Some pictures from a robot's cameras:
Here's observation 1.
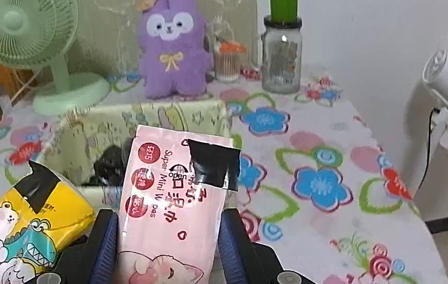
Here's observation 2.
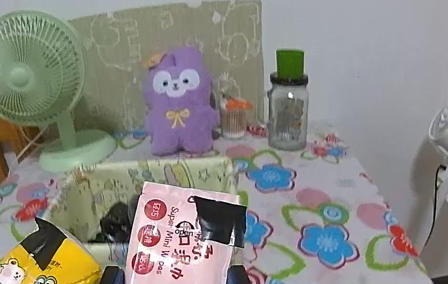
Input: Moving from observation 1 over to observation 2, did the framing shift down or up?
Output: Up.
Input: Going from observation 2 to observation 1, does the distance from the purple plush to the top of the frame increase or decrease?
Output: Decrease.
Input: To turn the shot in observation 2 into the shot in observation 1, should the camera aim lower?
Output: Yes.
